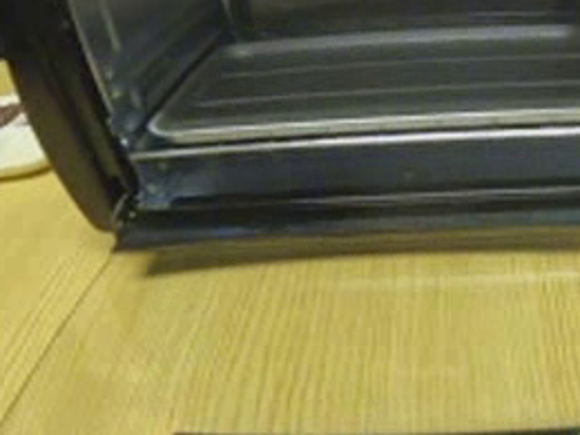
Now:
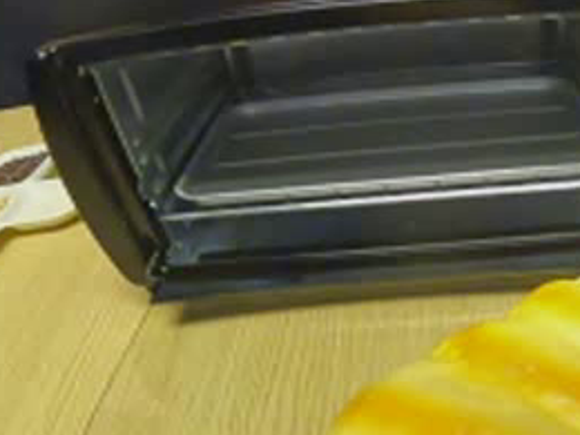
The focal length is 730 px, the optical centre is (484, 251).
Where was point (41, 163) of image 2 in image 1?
[17, 106]
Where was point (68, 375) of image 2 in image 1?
[23, 329]
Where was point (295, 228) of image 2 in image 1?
[278, 173]
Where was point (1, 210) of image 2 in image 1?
out of view
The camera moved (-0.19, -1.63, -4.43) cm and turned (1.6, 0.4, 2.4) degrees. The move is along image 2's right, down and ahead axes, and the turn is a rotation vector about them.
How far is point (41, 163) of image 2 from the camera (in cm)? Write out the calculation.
In image 1: (17, 106)
Lens distortion: too large to triangulate
Depth ~ 63.2 cm
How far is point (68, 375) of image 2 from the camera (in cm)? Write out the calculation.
In image 1: (23, 329)
Lens distortion: too large to triangulate
Depth ~ 37.3 cm
